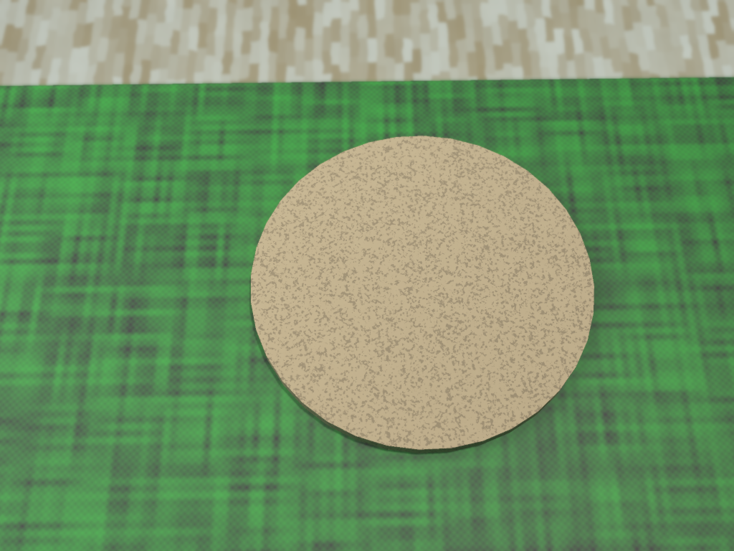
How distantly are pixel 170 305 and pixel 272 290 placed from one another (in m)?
0.029

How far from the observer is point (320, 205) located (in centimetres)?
25.5

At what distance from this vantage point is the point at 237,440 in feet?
0.757

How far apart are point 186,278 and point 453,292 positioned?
0.247 ft

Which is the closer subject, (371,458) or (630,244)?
(371,458)

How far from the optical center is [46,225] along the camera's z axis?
10.15 inches

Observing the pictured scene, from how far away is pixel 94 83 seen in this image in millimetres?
1177

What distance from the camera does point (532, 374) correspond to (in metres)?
0.234

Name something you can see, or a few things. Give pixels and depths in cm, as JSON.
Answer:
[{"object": "coaster", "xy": [421, 294], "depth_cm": 24.3}]

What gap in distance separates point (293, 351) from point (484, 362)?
51 mm

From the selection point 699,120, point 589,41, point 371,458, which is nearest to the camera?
point 371,458

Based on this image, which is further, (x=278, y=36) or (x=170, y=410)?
(x=278, y=36)

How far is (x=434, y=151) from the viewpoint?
0.263 meters

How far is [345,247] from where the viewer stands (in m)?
0.250

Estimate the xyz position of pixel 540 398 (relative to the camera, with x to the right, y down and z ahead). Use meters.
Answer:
(0.045, 0.032, 0.231)

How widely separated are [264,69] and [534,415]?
102.0cm

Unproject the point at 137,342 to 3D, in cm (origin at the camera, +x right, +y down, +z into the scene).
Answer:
(-6.3, 1.8, 24.2)

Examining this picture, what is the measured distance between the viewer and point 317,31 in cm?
121.2
